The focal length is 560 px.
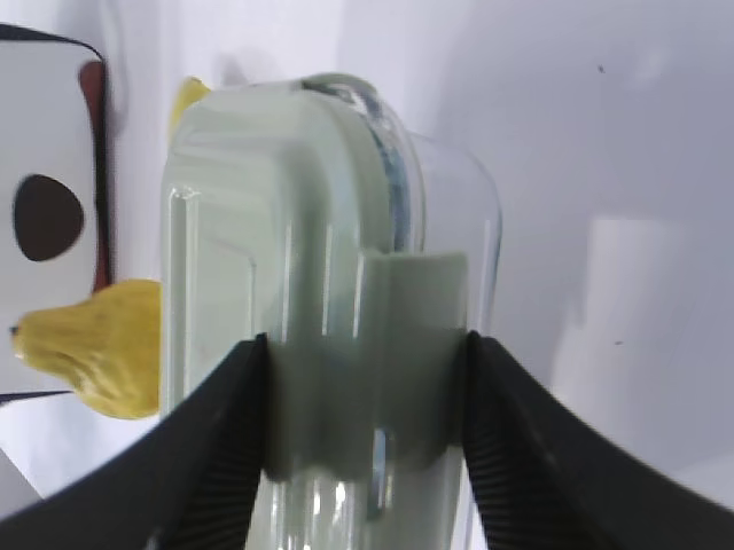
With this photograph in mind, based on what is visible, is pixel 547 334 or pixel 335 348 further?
pixel 547 334

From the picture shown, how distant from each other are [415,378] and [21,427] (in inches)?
25.54

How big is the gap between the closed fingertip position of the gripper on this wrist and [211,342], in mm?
41

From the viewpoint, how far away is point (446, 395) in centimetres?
10.7

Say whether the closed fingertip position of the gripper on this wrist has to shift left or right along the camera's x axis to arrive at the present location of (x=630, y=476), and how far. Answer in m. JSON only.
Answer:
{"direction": "right", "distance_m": 0.033}

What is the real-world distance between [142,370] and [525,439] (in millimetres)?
251

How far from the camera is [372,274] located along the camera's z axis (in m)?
0.094

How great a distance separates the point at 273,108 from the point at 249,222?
2.4 cm

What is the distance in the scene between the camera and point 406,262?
9.6 centimetres

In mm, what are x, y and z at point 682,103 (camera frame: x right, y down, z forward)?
(78, -37, 141)

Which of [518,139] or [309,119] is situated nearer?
[309,119]

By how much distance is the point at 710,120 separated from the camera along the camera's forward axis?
13.8 centimetres

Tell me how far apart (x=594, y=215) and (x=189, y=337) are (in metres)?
0.116

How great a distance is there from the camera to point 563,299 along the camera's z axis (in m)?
0.168

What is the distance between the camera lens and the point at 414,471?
10.3 centimetres

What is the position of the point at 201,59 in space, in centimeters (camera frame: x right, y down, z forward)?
(-8.8, -10.2, 29.5)

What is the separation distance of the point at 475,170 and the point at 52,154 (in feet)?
0.962

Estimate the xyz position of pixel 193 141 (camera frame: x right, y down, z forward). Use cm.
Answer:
(-4.3, -2.8, 13.8)

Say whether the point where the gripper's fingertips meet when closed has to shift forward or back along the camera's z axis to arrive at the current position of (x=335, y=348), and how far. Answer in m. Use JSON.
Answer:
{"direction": "back", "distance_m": 0.022}

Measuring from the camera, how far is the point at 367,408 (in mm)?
98

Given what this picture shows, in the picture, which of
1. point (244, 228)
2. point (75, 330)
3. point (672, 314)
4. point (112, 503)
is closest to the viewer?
point (112, 503)

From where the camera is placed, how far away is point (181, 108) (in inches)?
10.49

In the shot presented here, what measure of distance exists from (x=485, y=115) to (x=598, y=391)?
0.298 feet

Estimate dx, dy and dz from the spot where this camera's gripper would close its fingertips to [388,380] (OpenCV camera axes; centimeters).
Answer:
(0.4, -0.3, -2.3)

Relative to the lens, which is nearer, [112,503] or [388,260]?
[112,503]

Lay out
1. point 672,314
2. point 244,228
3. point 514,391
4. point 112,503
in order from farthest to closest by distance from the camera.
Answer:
point 672,314, point 244,228, point 514,391, point 112,503

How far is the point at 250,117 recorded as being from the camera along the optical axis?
0.396 feet
